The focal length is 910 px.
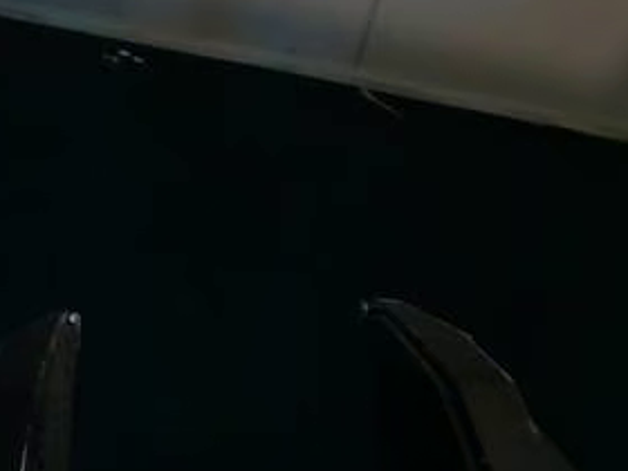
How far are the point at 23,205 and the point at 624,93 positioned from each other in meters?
0.694

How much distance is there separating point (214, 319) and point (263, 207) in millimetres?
146

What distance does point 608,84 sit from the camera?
1.128 metres

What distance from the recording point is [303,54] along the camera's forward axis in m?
1.112

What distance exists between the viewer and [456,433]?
0.289ft

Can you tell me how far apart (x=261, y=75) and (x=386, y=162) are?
187mm

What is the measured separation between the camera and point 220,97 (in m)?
1.052

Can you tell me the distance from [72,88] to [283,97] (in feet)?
0.807

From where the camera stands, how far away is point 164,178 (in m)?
0.976

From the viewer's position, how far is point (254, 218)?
3.138ft

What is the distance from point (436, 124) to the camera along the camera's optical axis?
1061mm

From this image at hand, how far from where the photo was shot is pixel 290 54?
111.0 cm

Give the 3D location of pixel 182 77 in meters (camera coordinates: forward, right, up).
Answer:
(1.066, -0.154, 0.186)

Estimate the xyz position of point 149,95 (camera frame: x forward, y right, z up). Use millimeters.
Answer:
(1044, -190, 163)

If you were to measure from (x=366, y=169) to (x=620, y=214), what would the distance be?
0.858 ft

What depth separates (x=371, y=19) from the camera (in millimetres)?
1159

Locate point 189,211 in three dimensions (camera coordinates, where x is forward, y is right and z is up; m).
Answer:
(0.953, -0.131, 0.024)

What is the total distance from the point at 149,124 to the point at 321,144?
0.637 ft
